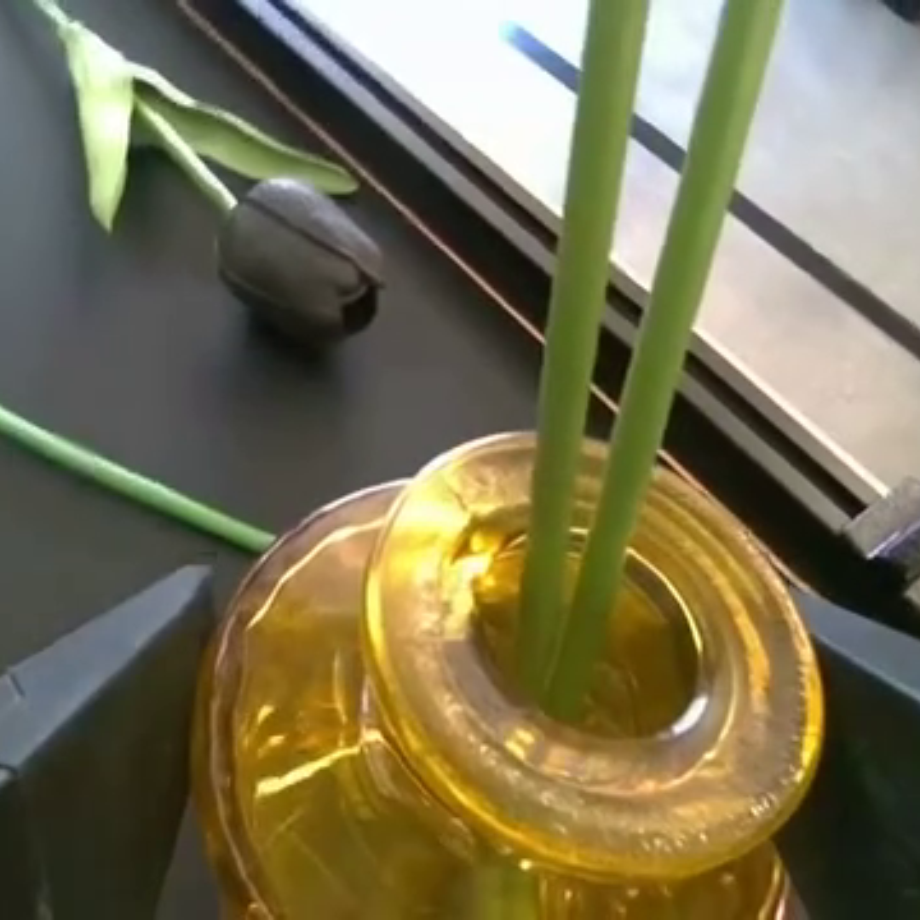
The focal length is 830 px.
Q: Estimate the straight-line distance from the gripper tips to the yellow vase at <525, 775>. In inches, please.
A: Approx. 1.6 in.
